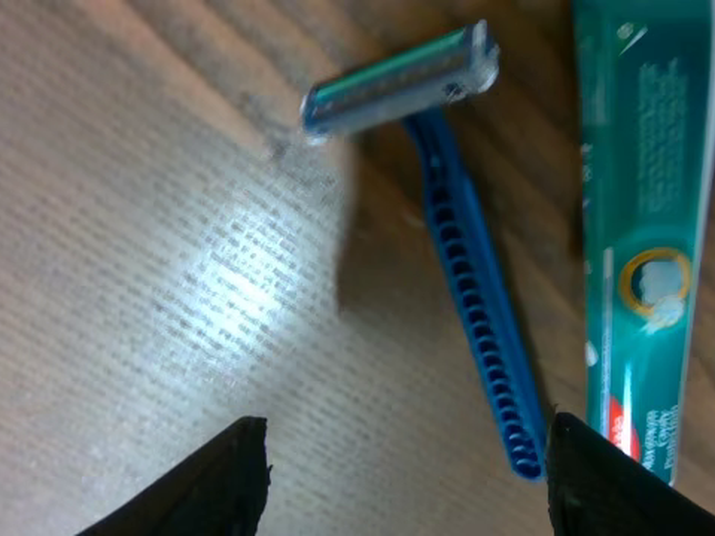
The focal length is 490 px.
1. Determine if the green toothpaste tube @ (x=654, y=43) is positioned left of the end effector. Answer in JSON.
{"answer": false}
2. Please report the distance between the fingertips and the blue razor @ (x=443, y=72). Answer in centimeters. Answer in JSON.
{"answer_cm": 7.0}
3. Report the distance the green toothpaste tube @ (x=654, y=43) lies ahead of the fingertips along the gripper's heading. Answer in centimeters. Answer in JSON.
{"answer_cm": 3.3}
